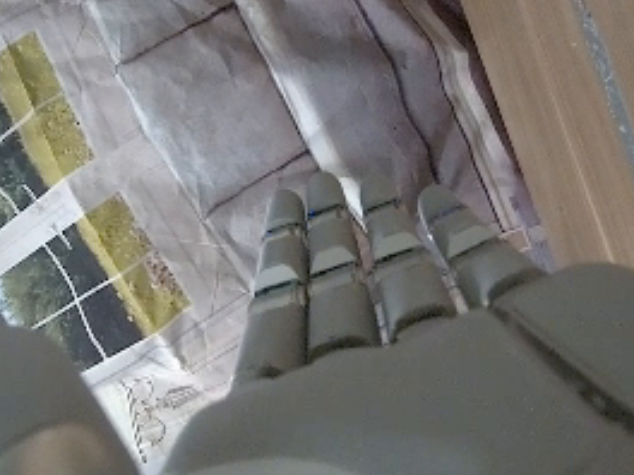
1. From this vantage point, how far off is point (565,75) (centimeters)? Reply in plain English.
Estimated at 39.2 cm.
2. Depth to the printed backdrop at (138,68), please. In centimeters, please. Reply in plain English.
It's about 57.7 cm away.
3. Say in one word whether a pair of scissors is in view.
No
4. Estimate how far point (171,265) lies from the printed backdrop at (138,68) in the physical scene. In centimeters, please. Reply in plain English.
approx 20.7 cm
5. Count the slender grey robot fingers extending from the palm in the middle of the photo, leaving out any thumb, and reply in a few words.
Four fingers
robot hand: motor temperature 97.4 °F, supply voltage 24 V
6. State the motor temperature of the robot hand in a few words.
97.4 °F
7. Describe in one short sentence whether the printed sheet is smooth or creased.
The printed sheet is creased.
